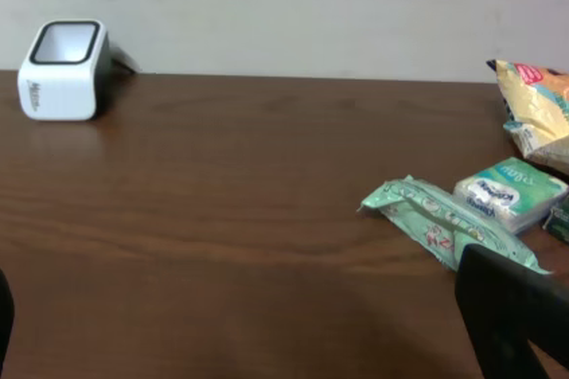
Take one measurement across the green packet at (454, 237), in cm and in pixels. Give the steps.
Actual size ≈ 4.3 cm
Opposite edges: (441, 261), (471, 208)
Size in the image = √((471 − 441)² + (261 − 208)²) = 61 px
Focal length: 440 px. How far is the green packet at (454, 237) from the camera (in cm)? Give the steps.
Distance = focal length × actual size / size in the image = 440 × 4.3 / 61 = 31.0 cm
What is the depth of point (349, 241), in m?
0.33
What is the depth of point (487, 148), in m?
0.44
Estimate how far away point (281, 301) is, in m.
0.29
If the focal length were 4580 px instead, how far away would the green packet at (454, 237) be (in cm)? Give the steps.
Distance = focal length × actual size / size in the image = 4580 × 4.3 / 61 = 322.9 cm
